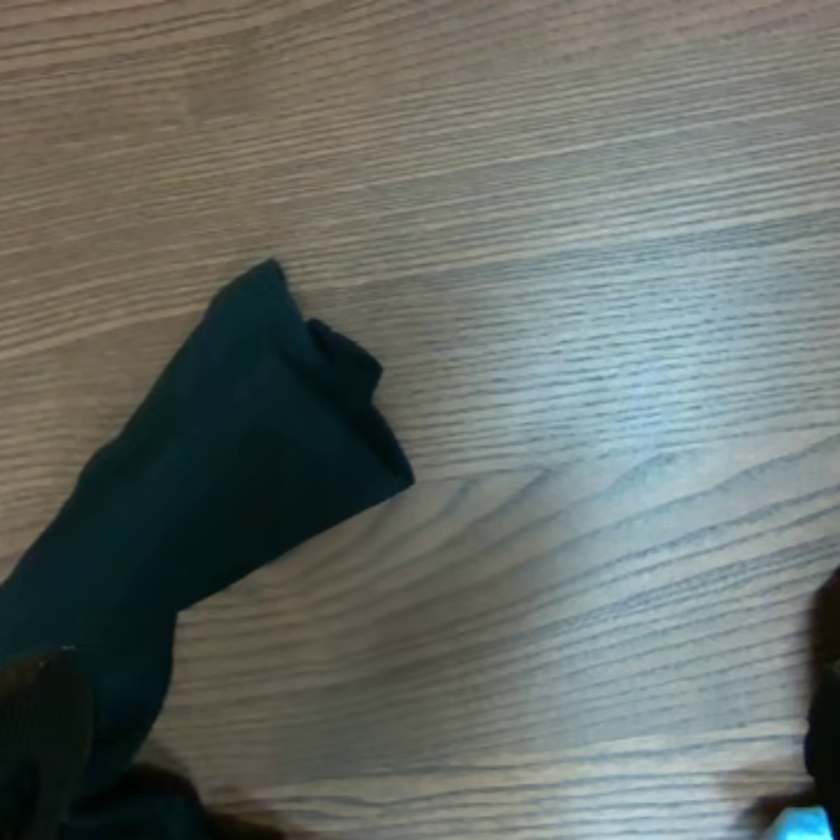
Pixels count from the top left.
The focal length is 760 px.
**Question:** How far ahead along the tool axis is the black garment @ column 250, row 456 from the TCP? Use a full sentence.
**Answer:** The forward offset of the black garment @ column 250, row 456 from the gripper's fingertips along the gripper's pointing direction is 0.178m.

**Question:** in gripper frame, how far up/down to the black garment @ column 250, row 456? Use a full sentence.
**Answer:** The TCP, moving up or down in the tool frame to center on the black garment @ column 250, row 456, needs to go 0.064m down.

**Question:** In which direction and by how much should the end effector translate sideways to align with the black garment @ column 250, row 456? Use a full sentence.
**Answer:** The arm's lateral step to align the jaws with the black garment @ column 250, row 456 is 0.075m to the left.

